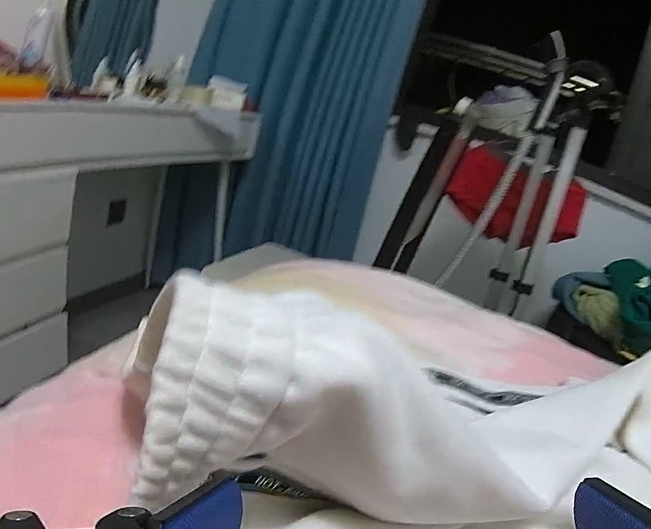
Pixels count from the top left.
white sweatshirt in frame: 1.
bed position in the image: (24, 451)
